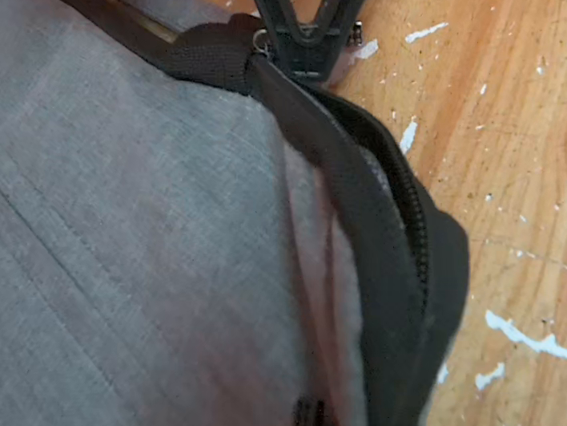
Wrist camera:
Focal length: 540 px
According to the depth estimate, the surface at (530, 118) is 19.2 centimeters from the camera.
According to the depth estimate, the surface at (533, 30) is 20.1 centimeters from the camera.
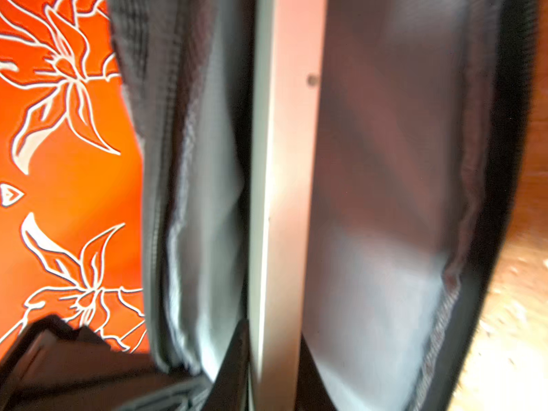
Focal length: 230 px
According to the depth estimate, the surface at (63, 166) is 49.9 centimeters from the camera.
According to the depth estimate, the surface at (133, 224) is 60.4 centimeters from the camera.
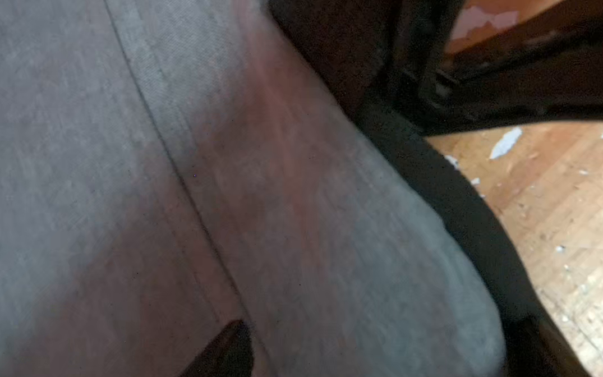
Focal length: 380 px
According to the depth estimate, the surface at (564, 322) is 12.4 centimeters from the camera.
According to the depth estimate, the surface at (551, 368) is 7.2 centimeters from the camera.
